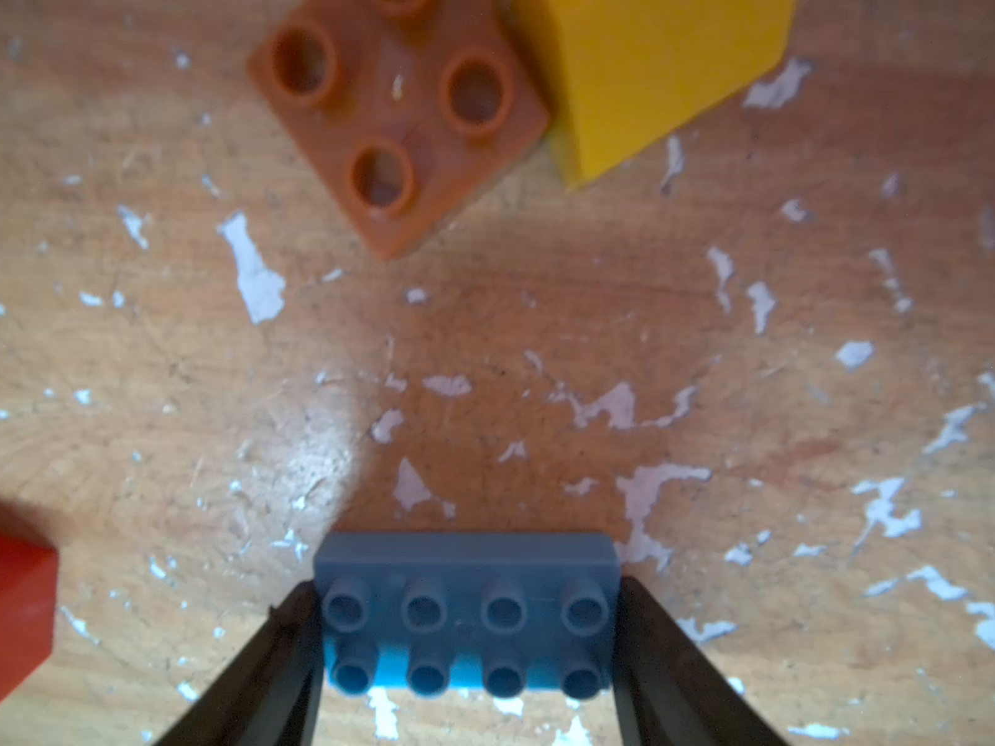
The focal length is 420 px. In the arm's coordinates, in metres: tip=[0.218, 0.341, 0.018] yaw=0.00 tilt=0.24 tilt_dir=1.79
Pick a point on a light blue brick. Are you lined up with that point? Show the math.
Light blue brick: pixel (465, 559)
Spot straight below the gripper: (470, 602)
Offset right in the image ≈ -0.001 m
Offset up in the image ≈ 0.016 m
Image right, in the arm's axes = (cos(yaw), sin(yaw)) = (cos(0.00), sin(0.00)) = (1.000, 0.000)
Image up, in the arm's axes = (-sin(yaw), cos(yaw)) = (0.000, 1.000)
Move = offset right * image right + offset up * image up = -0.001 * (1.000, 0.000) + 0.016 * (0.000, 1.000) = (-0.001, 0.016) m
New position = tip + move = (0.218, 0.341) + (-0.001, 0.016) = (0.217, 0.357) m
Length of the move = sqrt((-0.001)^2 + 0.016^2) = 0.016 m
Lined up (within 0.02 m)? 0.016 < 0.02, so yes
